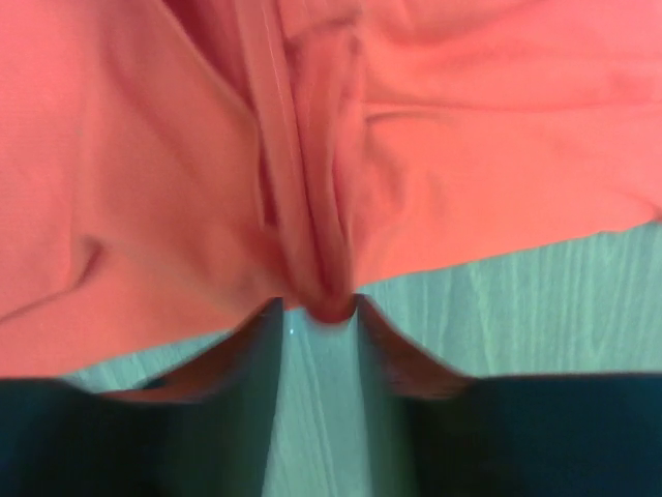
(1) I'm checking: the spot at (337, 167) further than 230 mm from the camera?
A. No B. Yes
Solution: A. No
(2) distance the spot at (363, 297) and the spot at (521, 79)
A. 59 mm B. 113 mm
Solution: B. 113 mm
(3) Would you say the spot at (276, 56) lies more than 200 mm from where the camera is?
A. Yes B. No
Solution: B. No
(4) Work out how far the spot at (331, 122) is from the camera's viewpoint.
A. 86 mm B. 150 mm
Solution: B. 150 mm
